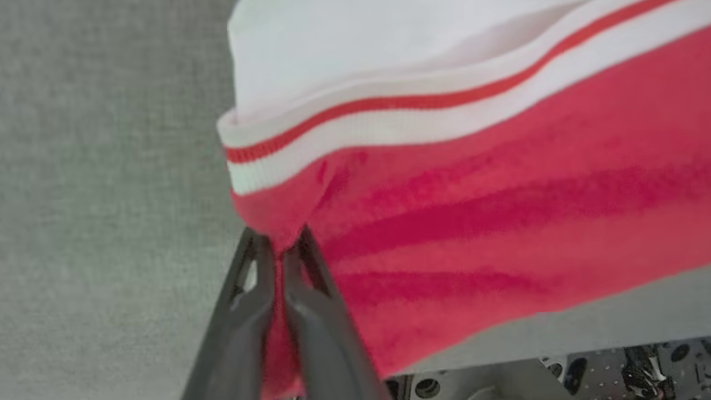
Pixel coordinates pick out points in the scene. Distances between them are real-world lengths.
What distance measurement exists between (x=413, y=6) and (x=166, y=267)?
0.096 metres

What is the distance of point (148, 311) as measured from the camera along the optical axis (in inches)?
5.11

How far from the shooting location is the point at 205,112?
97 millimetres

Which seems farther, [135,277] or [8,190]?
[135,277]

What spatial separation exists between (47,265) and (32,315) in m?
0.024

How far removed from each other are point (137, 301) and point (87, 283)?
16 mm

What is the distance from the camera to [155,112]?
94mm

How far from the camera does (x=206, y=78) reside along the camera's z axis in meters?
0.093

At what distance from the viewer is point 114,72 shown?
3.43 inches

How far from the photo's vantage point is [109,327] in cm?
13.0

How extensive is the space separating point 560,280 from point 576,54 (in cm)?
7.8

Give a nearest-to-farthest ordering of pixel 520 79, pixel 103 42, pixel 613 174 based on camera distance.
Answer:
1. pixel 103 42
2. pixel 520 79
3. pixel 613 174

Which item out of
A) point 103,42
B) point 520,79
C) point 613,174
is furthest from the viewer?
point 613,174

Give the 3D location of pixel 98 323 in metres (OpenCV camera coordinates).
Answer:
(-0.081, 0.040, 0.129)

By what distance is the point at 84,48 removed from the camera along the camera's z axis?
83 mm

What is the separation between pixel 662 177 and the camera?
0.136m

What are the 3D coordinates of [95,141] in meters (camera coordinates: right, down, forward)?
(-0.062, -0.014, 0.094)

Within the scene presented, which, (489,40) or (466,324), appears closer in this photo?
(489,40)

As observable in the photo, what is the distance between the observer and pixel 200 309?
13.5 centimetres

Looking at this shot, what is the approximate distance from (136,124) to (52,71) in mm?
21

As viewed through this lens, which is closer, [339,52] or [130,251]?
[339,52]

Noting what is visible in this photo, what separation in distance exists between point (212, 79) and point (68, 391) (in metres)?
0.131

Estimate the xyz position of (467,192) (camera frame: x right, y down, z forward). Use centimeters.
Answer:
(2.9, -0.2, 12.2)
